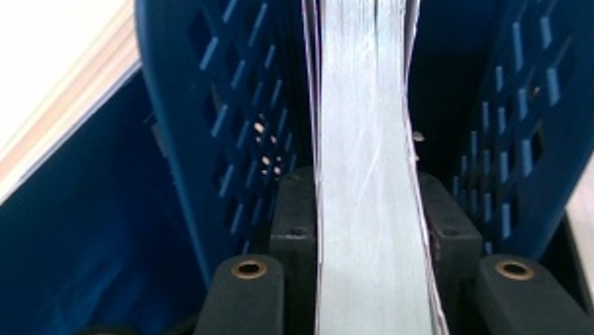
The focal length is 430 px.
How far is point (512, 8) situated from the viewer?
5.22 inches

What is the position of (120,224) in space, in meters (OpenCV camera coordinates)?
(-0.052, 0.017, 0.129)

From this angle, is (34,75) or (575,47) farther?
(34,75)

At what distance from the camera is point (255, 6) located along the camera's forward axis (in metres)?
0.124

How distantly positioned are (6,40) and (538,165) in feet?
0.447

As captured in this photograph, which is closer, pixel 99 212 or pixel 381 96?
pixel 381 96

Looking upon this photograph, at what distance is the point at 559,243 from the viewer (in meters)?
0.105

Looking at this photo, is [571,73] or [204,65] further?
[204,65]

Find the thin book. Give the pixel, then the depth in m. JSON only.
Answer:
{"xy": [375, 183], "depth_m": 0.085}

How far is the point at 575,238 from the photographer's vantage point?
104 millimetres

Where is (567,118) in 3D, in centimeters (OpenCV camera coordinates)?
(5.3, -1.0, 8.1)

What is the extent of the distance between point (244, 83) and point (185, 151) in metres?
0.041

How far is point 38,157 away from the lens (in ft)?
0.304

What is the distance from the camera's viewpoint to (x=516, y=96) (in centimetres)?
11.8

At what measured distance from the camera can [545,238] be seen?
2.72 inches

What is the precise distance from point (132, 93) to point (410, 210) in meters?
0.072

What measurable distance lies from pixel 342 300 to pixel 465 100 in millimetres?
142

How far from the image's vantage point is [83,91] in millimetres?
102
